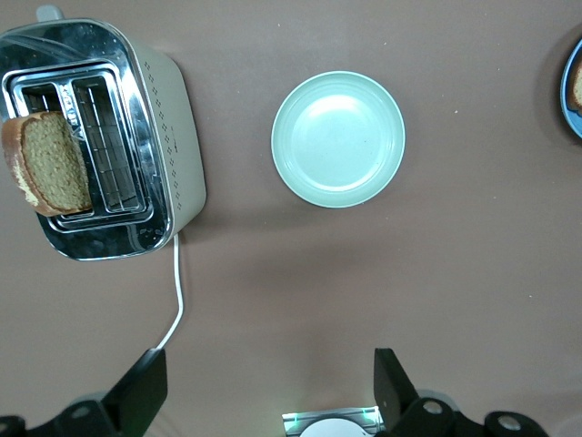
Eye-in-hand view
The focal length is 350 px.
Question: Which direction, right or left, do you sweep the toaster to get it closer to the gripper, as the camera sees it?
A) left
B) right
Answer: B) right

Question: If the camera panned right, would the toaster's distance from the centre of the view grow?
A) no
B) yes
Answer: B) yes

